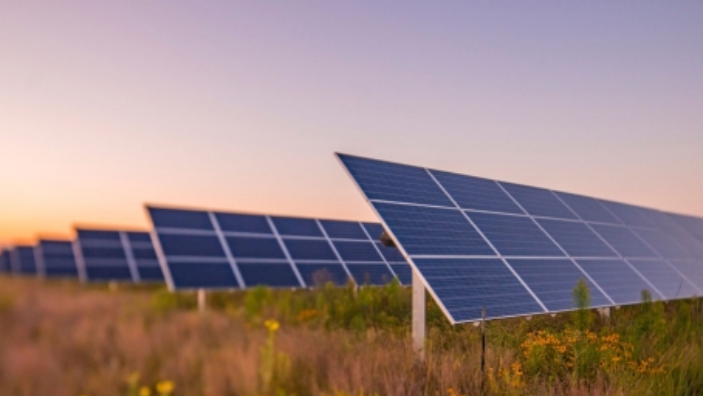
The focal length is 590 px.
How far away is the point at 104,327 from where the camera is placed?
4.67m

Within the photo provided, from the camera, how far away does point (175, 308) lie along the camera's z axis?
7.68m

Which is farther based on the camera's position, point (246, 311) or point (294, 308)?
point (294, 308)

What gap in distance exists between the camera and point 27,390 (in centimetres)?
318

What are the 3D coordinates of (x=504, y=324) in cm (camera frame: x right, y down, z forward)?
(214, 177, 807)

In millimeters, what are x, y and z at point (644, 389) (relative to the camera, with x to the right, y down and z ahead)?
(2860, 1866, 5486)

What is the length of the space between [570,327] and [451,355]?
226 cm

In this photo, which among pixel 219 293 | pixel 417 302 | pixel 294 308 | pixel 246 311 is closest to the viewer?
pixel 417 302

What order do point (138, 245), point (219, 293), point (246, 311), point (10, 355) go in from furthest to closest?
1. point (138, 245)
2. point (219, 293)
3. point (246, 311)
4. point (10, 355)

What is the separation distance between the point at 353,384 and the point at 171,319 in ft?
6.28

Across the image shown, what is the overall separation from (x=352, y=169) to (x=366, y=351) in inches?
107

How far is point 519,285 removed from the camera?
25.5 ft

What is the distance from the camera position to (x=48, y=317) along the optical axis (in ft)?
12.9

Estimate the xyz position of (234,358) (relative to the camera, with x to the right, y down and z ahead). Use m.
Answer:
(-0.96, 1.33, 4.96)

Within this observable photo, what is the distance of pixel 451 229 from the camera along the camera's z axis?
8.44 meters

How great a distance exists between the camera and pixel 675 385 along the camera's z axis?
602 centimetres

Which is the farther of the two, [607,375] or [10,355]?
[607,375]

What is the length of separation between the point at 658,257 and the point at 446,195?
616 centimetres

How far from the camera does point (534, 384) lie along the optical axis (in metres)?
5.78

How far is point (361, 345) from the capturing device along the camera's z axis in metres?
6.91

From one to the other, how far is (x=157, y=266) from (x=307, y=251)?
7260mm

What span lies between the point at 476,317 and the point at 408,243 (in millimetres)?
1364

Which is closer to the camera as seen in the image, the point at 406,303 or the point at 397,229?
the point at 397,229
